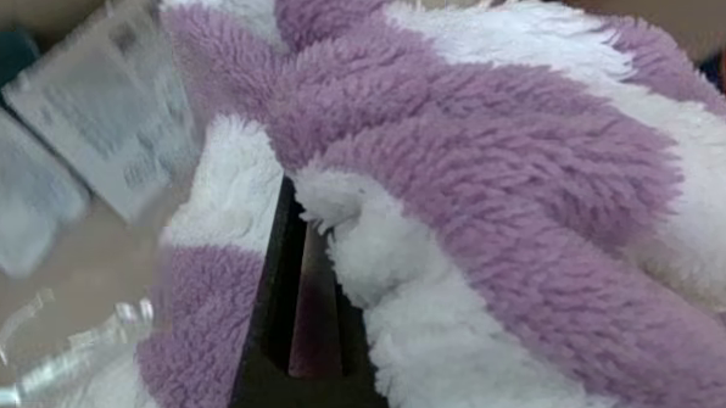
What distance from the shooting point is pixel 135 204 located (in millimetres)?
427

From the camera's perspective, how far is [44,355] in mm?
434

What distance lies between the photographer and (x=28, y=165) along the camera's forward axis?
0.404m

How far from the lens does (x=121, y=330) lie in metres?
0.435

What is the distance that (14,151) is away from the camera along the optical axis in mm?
401

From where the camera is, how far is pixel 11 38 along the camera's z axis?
1.186ft

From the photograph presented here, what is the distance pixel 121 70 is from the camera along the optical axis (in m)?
0.409

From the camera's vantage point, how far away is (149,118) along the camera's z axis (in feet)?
1.380

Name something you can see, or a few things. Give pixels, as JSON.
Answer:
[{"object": "towel", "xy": [473, 207]}]
